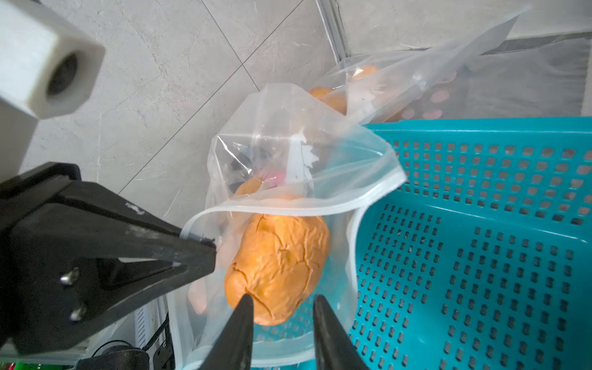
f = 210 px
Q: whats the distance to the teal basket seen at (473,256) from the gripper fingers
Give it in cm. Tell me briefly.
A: Approximately 23.9 centimetres.
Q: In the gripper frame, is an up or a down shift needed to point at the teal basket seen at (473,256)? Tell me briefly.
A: You'd move down.
